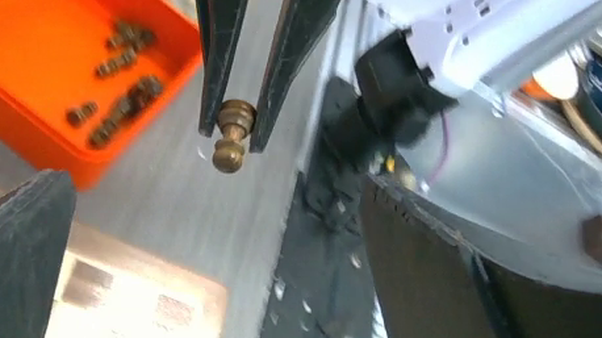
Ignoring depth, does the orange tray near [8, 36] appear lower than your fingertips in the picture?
No.
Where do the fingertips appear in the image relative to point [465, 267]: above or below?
In the image, the fingertips are above point [465, 267].
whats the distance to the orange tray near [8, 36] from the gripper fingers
Around 0.368 m, I'd say.
